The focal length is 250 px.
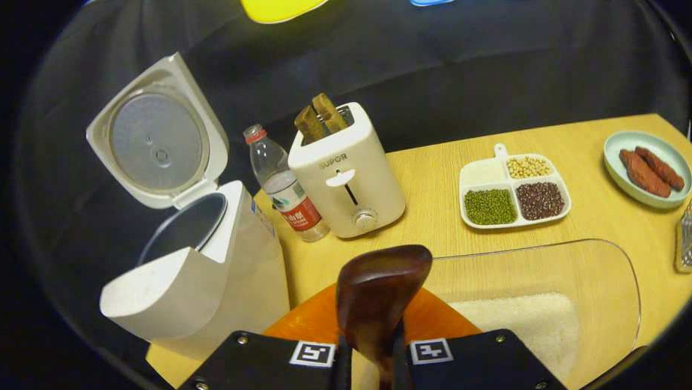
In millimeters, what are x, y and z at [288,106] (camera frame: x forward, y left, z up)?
(578, 155, 259)

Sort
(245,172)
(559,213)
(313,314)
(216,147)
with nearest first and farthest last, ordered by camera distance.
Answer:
(313,314) → (559,213) → (216,147) → (245,172)

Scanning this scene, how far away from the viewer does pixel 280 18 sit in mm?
411

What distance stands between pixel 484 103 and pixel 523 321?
20.20 inches

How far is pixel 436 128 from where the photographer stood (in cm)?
53.4

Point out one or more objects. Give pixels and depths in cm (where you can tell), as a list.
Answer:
- bean tray (515, 197): 27.8 cm
- clear rice container (607, 277)
- wooden spoon (380, 293): 6.9 cm
- rice cooker (189, 277): 15.0 cm

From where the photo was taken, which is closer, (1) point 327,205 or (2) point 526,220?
(2) point 526,220

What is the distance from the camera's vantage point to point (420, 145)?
57.5 cm

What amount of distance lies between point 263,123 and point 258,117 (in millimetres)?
25

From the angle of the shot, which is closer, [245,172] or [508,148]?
[508,148]

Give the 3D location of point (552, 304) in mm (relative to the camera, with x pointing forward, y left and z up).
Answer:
(145, -194, -129)

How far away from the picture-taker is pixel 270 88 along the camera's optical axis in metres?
0.553

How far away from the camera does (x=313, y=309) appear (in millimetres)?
102

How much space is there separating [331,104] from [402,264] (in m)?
0.327

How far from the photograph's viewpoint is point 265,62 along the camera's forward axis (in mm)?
504

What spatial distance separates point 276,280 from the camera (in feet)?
0.949

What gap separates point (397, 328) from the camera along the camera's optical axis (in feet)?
0.275

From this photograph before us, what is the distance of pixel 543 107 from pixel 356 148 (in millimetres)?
508
